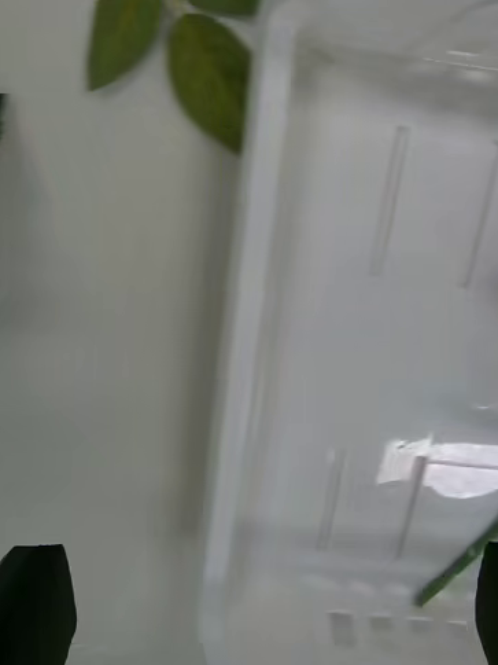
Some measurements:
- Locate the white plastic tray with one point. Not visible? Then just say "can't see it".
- (393, 305)
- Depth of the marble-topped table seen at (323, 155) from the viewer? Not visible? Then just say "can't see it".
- can't see it
